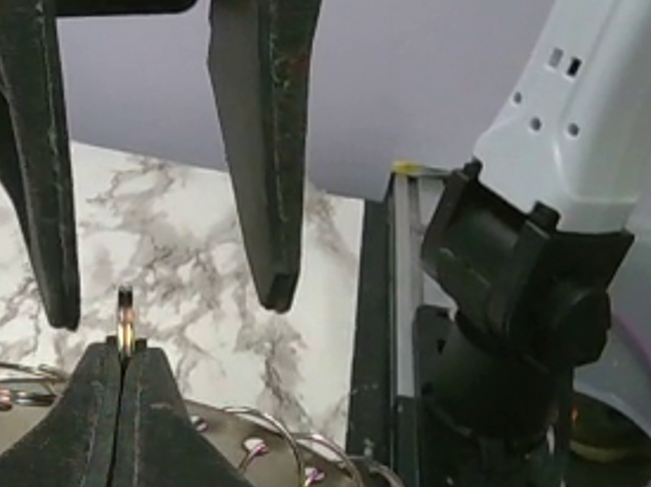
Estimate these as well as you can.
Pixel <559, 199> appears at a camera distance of 430 millimeters.
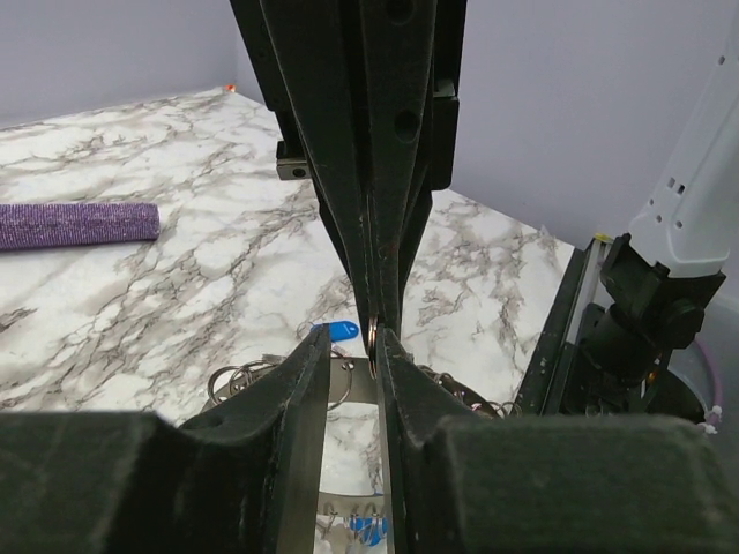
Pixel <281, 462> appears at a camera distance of 70 millimeters.
